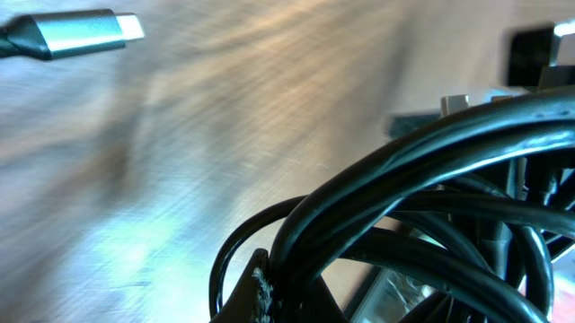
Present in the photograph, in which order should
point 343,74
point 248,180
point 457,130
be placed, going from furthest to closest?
point 343,74
point 248,180
point 457,130

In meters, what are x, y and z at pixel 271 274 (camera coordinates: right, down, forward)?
(-0.005, 0.032, 0.083)

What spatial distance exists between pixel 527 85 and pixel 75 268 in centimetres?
28.9

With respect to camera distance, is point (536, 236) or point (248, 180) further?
point (248, 180)

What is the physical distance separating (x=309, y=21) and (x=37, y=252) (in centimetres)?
15.6

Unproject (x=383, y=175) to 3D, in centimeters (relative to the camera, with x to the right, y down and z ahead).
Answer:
(2.2, 0.3, 6.8)

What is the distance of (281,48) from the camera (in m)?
0.149

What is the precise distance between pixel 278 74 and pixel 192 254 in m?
0.103

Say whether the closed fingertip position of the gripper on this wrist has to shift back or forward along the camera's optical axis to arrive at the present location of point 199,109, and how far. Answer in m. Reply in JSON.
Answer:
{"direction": "forward", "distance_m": 0.029}

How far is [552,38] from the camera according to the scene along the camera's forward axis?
192 millimetres

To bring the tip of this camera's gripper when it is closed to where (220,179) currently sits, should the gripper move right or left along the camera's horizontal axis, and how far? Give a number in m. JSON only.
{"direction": "left", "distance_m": 0.033}

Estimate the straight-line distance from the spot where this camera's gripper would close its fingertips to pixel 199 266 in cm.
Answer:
7.9

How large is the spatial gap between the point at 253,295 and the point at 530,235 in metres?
0.080

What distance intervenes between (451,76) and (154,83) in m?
0.435

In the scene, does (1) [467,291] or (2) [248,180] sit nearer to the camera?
(1) [467,291]

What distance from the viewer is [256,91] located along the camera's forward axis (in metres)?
0.146

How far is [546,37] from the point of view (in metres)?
0.195

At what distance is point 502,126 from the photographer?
0.200ft

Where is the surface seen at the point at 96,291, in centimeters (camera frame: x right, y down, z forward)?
(-7.7, 5.2, 11.6)

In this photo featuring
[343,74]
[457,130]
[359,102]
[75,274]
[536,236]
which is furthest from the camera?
[359,102]

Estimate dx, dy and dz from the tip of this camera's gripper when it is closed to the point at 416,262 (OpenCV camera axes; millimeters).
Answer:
(34, -8, -20)

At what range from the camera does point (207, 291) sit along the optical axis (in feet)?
0.545

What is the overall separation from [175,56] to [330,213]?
8.3 cm

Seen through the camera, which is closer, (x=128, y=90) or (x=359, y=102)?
(x=128, y=90)

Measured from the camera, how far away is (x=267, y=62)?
5.70 inches

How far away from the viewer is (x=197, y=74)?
0.119 m

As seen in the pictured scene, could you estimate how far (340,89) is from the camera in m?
0.204
